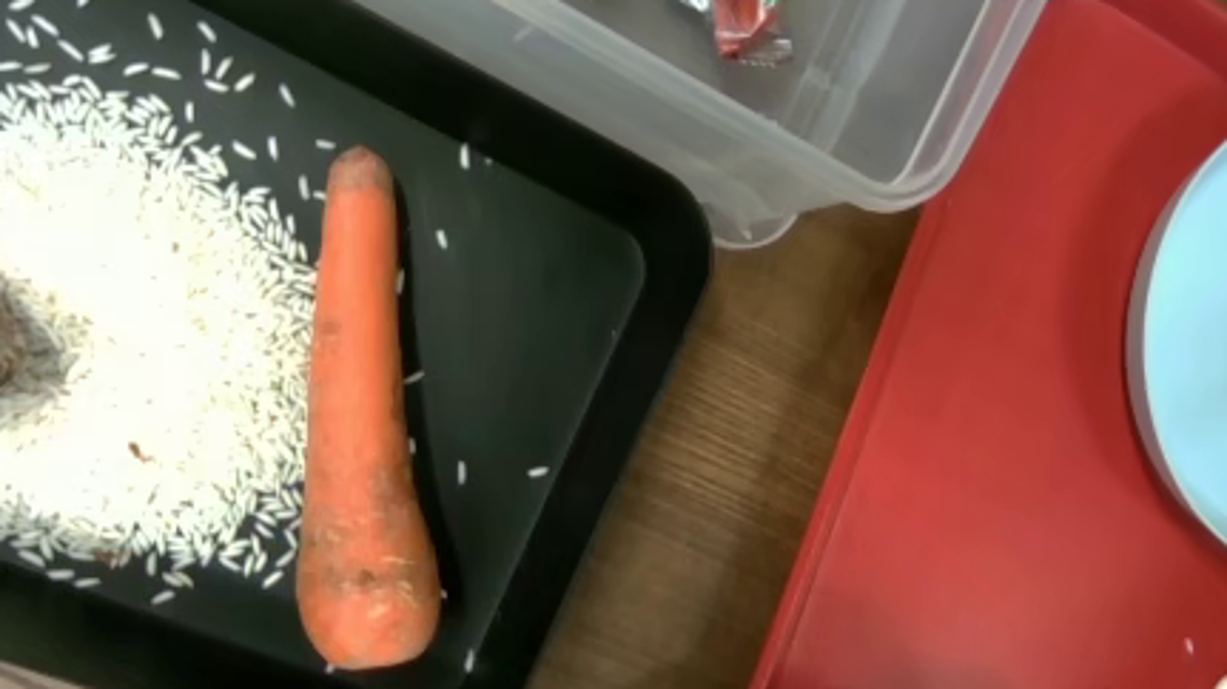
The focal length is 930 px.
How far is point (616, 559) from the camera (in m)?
0.30
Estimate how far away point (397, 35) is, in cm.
24.6
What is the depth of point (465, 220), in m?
0.28
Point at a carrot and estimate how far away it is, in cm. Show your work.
Position in the image: (365, 590)
Opposite edges: (330, 177), (374, 667)
Size in the image = sqrt((374 - 330)^2 + (667 - 177)^2) = 492 px
Actual size: about 13.8 cm
Depth = focal length * actual size / size in the image = 930 * 13.8 / 492 = 26.1 cm
